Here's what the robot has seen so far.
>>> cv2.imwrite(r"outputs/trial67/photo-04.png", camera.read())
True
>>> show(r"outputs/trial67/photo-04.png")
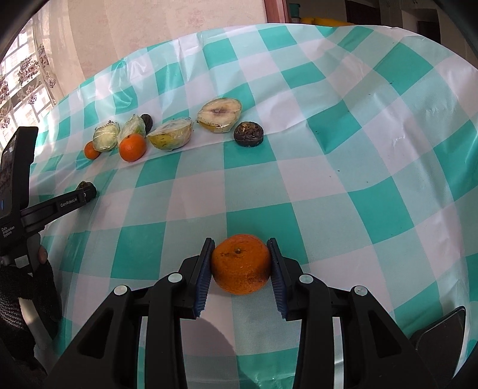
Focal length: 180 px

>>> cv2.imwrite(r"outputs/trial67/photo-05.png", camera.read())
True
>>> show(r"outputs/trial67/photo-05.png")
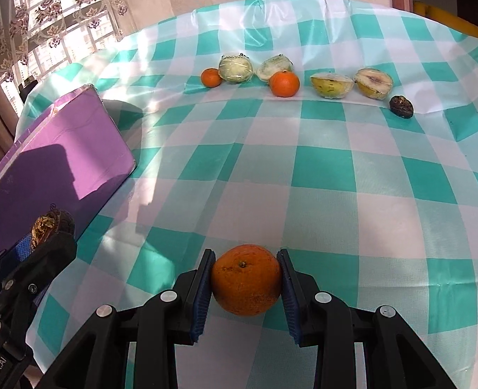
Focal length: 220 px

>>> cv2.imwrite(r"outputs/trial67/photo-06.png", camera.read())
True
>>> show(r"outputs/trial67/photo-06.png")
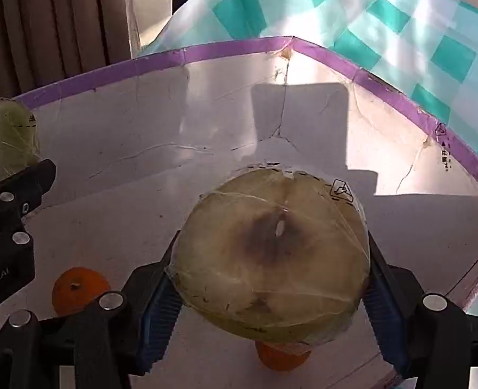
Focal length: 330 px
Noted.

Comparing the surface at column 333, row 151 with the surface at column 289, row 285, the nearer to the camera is the surface at column 289, row 285.
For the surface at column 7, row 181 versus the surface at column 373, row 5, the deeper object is the surface at column 373, row 5.
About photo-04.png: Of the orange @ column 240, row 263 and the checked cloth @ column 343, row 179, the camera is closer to the orange.
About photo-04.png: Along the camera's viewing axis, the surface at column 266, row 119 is 0.234 m out.
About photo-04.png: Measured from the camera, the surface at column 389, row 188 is 0.135 m away.
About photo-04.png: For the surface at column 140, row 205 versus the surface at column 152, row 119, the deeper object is the surface at column 152, row 119.
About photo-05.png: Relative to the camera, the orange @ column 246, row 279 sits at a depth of 0.091 m.
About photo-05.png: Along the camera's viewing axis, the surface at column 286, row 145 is 0.216 m out.
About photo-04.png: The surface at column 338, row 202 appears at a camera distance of 0.146 m.
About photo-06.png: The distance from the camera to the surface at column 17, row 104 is 0.152 m.
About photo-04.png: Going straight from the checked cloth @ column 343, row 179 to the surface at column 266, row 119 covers 0.132 m.
